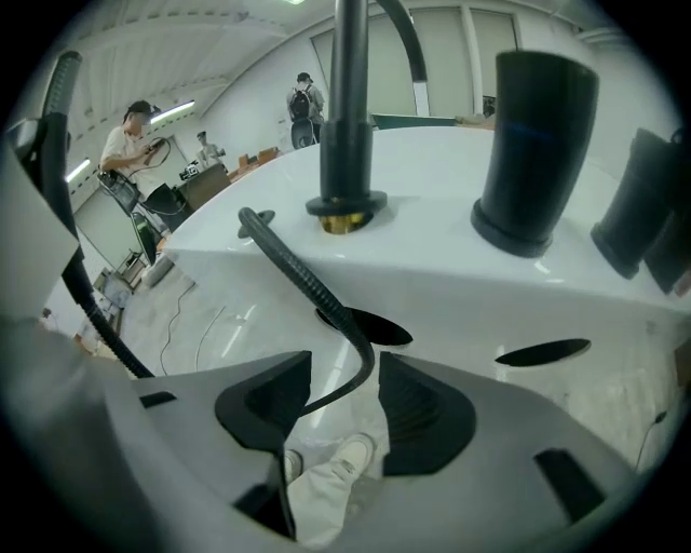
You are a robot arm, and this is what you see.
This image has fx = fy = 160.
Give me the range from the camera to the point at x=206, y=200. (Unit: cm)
approximately 110.5 cm
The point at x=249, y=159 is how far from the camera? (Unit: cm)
approximately 373.3 cm
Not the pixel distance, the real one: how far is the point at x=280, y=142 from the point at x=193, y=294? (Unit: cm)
approximately 359.0 cm
